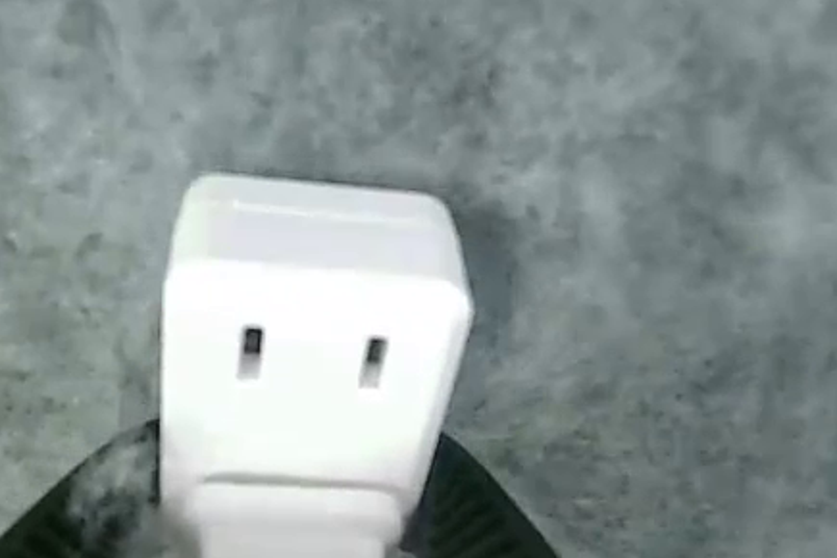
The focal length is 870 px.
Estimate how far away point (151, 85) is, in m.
0.099
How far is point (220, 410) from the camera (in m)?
0.092
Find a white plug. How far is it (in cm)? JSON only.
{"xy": [320, 301], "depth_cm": 8.5}
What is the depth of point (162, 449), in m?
0.097
